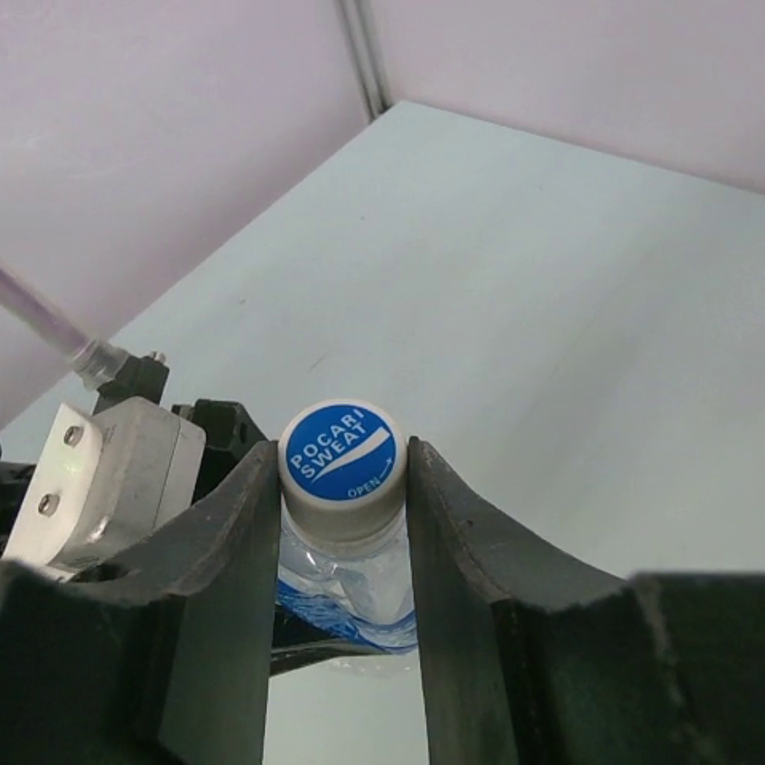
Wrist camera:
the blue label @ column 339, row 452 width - 2.3 cm
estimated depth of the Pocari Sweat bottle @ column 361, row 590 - 17.9 cm
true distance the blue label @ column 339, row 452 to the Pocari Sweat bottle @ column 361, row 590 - 6.5 cm
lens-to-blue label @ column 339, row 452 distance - 13.2 cm
